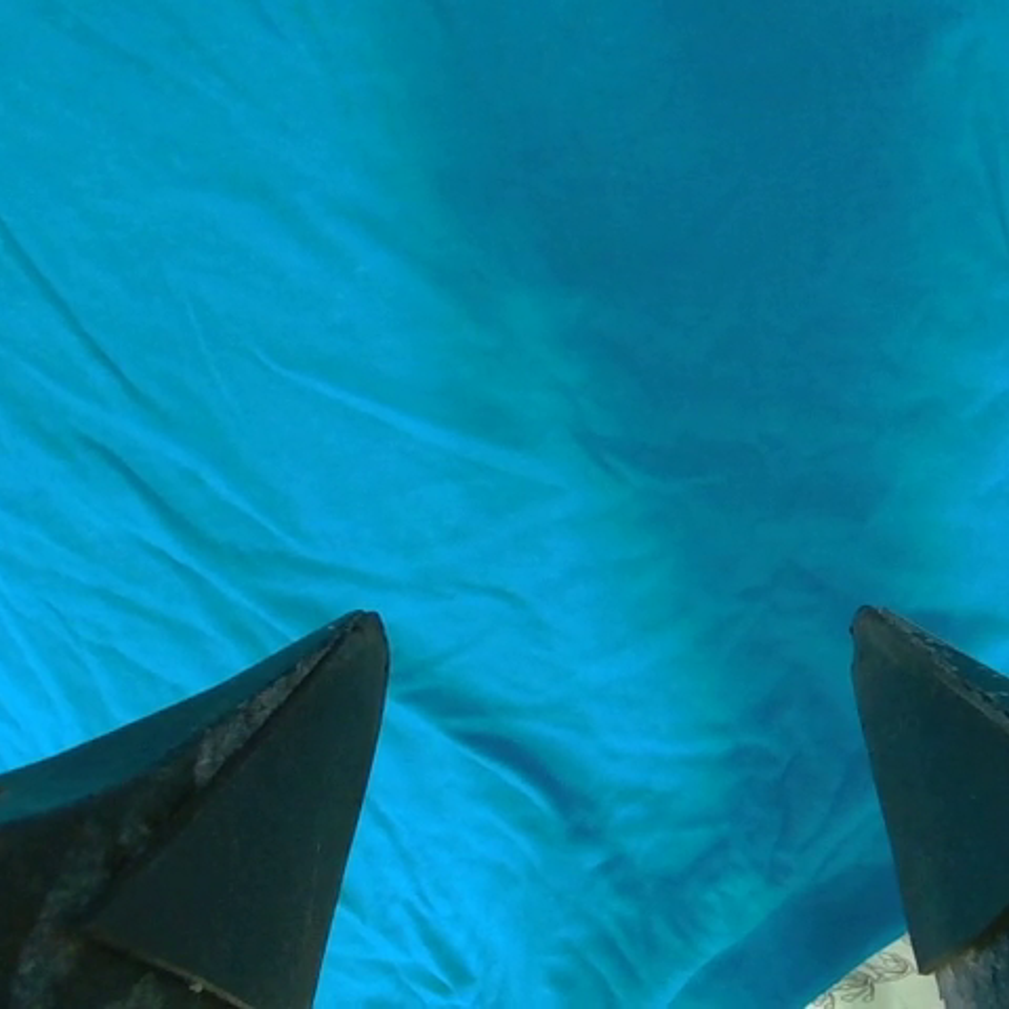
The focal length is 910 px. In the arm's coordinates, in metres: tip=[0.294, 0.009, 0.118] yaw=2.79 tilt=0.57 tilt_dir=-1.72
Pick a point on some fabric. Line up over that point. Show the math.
Fabric: at (524, 324)
Spot straight below the gripper: (673, 454)
Offset right in the image ≈ -0.042 m
Offset up in the image ≈ 0.036 m
Image right, in the arm's axes = (cos(yaw), sin(yaw)) = (cos(2.79), sin(2.79)) = (-0.939, 0.344)
Image up, in the arm's axes = (-sin(yaw), cos(yaw)) = (-0.344, -0.939)
Move = offset right · image right + offset up · image up = -0.042 · (-0.939, 0.344) + 0.036 · (-0.344, -0.939) = (0.027, -0.048) m
New position = tip + move = (0.294, 0.009) + (0.027, -0.048) = (0.321, -0.039) m
Distance to move = √(0.027² + (-0.048)²) = 0.055 m
Already lined up (within 0.02 m)? 0.055 ≥ 0.02, so no
